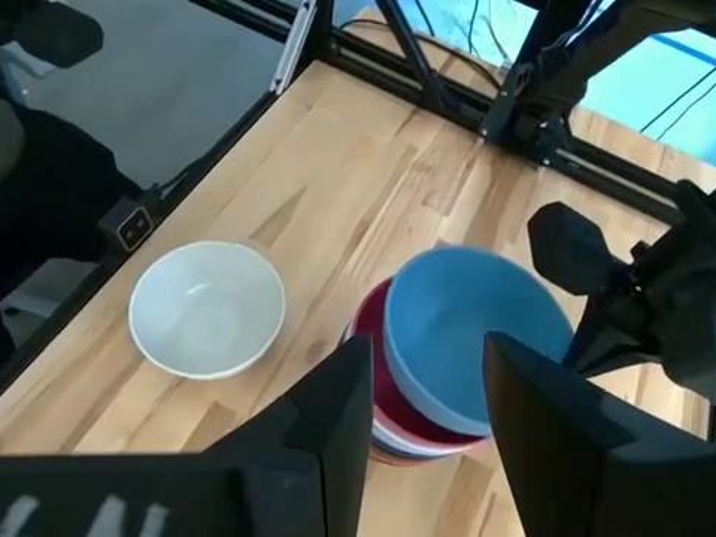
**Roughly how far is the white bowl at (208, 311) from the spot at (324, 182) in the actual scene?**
Approximately 10.0 in.

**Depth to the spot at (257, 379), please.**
Approximately 21.2 in.

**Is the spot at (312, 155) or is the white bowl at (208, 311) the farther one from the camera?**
The spot at (312, 155).

